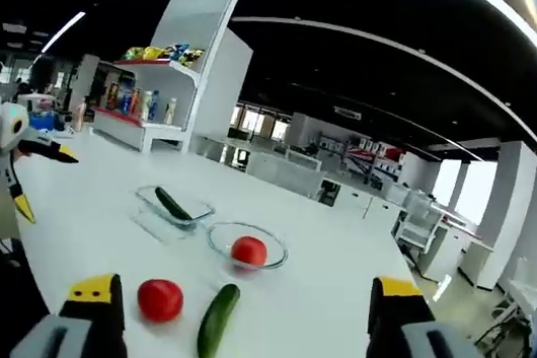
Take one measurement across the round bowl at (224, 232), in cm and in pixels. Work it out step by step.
Actual size: about 16.4 cm
Edge pixels: (208, 236), (287, 256)
Size in the image = sqrt((287 - 208)^2 + (256 - 236)^2) = 81 px
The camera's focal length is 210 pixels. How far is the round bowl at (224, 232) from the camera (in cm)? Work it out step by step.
Depth = focal length * actual size / size in the image = 210 * 16.4 / 81 = 42.5 cm
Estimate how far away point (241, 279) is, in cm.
38.4
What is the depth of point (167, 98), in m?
1.325
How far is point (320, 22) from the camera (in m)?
2.192
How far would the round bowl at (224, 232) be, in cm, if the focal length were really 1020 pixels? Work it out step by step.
Depth = focal length * actual size / size in the image = 1020 * 16.4 / 81 = 206.5 cm
